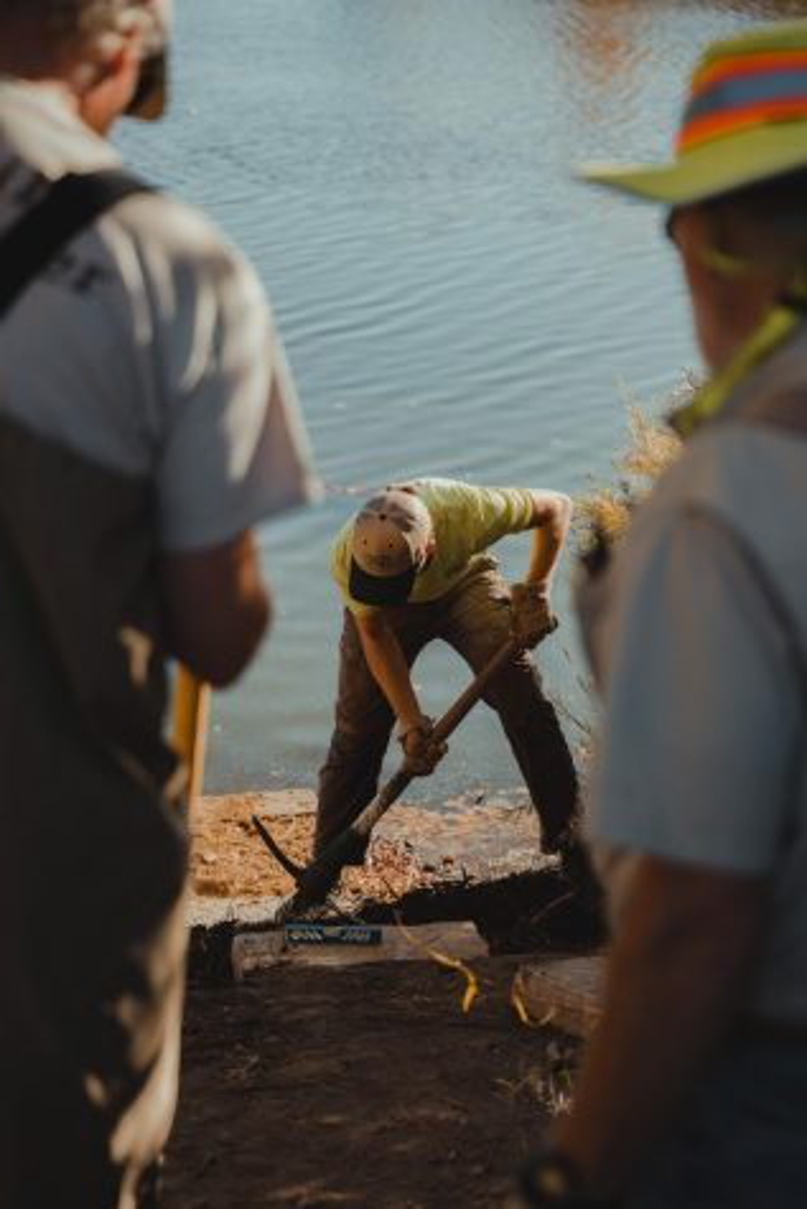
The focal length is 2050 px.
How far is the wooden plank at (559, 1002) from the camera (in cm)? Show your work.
Endpoints: (515, 980), (601, 980)
Physical span ≈ 20.7 cm
Span in pixels = 601 - 515 = 86 px
Distance from the camera = focal length * physical span / span in pixels = 2050 * 20.7 / 86 = 493.4 cm
